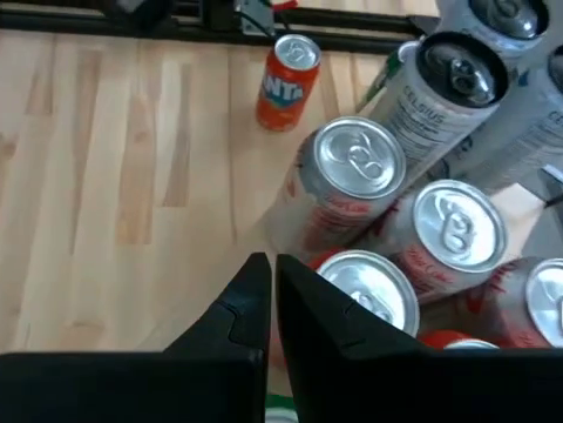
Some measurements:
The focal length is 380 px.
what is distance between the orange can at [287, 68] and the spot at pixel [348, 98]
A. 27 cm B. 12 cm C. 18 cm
C. 18 cm
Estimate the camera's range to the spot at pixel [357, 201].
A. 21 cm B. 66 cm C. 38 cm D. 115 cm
A. 21 cm
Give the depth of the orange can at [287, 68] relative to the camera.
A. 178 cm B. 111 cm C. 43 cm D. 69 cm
C. 43 cm
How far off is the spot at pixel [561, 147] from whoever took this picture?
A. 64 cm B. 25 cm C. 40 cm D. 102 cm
B. 25 cm
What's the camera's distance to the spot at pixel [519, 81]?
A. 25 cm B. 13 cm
A. 25 cm
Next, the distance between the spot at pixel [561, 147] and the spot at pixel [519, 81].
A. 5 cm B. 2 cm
A. 5 cm
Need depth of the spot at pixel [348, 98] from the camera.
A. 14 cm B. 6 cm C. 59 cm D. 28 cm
C. 59 cm
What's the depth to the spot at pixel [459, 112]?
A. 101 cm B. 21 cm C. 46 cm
B. 21 cm
